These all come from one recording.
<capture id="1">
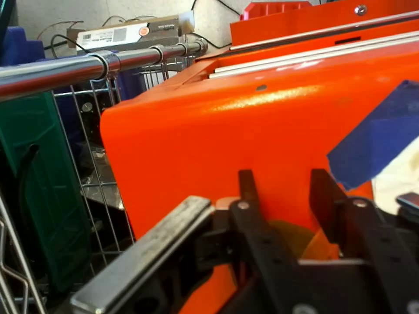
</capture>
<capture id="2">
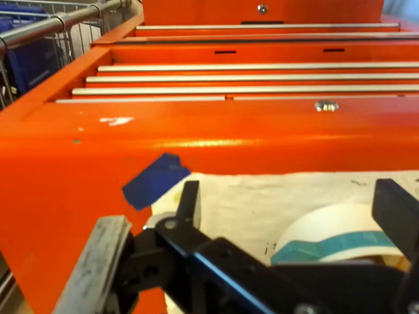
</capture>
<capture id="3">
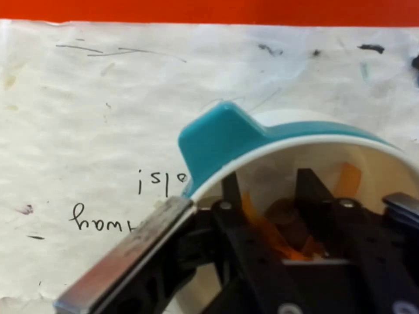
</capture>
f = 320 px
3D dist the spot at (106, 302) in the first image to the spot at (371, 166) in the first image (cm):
14.7
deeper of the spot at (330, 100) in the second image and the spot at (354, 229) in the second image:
spot at (330, 100) in the second image
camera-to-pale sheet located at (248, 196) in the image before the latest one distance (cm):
26.3
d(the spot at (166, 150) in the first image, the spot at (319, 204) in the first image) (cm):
8.9
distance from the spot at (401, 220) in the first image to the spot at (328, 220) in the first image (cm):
3.0
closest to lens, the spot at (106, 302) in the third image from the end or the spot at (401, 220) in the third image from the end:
spot at (106, 302) in the third image from the end
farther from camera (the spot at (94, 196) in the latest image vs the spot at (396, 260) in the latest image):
spot at (94, 196) in the latest image
